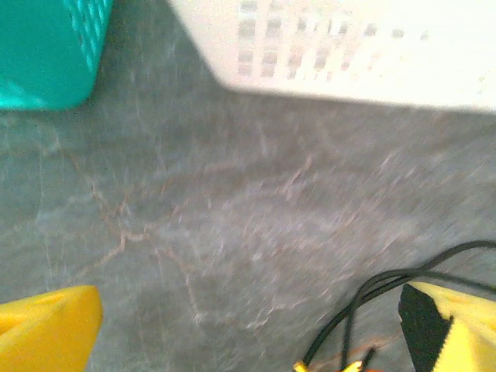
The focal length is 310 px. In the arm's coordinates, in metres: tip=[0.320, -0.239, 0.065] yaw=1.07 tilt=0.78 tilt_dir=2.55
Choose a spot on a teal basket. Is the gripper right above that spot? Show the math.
Teal basket: at (52, 39)
Where the gripper would land: (240, 295)
Gap right in the picture ~ -0.075 m
Gap up in the picture ~ 0.095 m
Picture right, in the arm's axes = (cos(yaw), sin(yaw)) = (cos(1.07), sin(1.07)) = (0.480, 0.877)
Picture up, in the arm's axes = (-sin(yaw), cos(yaw)) = (-0.877, 0.480)
Move = gap right * picture right + gap up * picture up = -0.075 * (0.480, 0.877) + 0.095 * (-0.877, 0.480) = (-0.119, -0.020) m
Target = tip + move = (0.320, -0.239) + (-0.119, -0.020) = (0.201, -0.259) m
Length of the move = sqrt((-0.119)**2 + (-0.020)**2) = 0.121 m
Lined up (within 0.02 m)? 0.121 >= 0.02, so no
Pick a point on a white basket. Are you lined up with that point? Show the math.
White basket: at (417, 52)
Where the gripper would land: (240, 295)
Gap right in the picture ~ 0.065 m
Gap up in the picture ~ 0.087 m
Picture right, in the arm's axes = (cos(yaw), sin(yaw)) = (cos(1.07), sin(1.07)) = (0.480, 0.877)
Picture up, in the arm's axes = (-sin(yaw), cos(yaw)) = (-0.877, 0.480)
Move = gap right * picture right + gap up * picture up = 0.065 * (0.480, 0.877) + 0.087 * (-0.877, 0.480) = (-0.045, 0.099) m
Target = tip + move = (0.320, -0.239) + (-0.045, 0.099) = (0.275, -0.140) m
Length of the move = sqrt((-0.045)**2 + 0.099**2) = 0.109 m
Lined up (within 0.02 m)? 0.109 >= 0.02, so no
